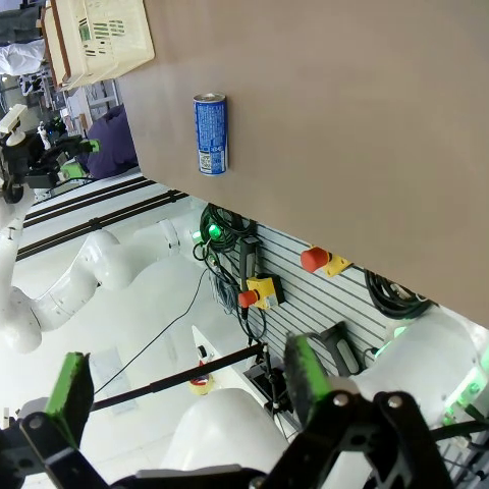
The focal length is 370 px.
1. To move the basket at pixel 98,40 away from the middle of the image, do I slide it left or right?
left
2. Which vertical line of a 3x3 composition grid lies farther from the basket at pixel 98,40: right or left?
right
